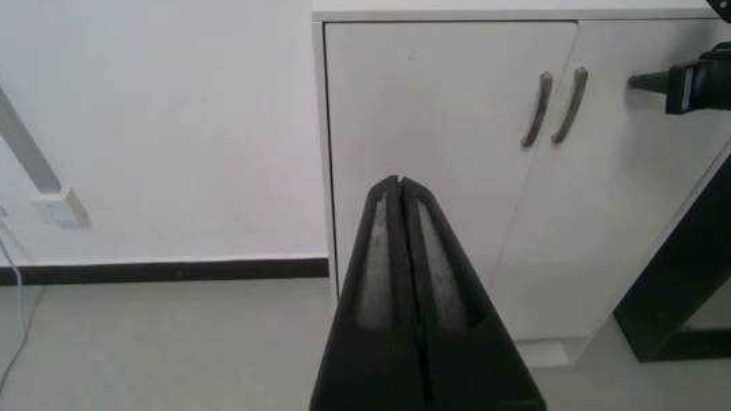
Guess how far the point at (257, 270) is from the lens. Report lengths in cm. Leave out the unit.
113.9
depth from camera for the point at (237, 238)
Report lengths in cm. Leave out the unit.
107.0
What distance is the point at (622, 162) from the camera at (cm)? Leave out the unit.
58.8
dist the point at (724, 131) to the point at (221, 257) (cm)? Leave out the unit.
100.9
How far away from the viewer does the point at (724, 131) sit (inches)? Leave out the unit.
22.3
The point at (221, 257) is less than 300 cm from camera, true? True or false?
True
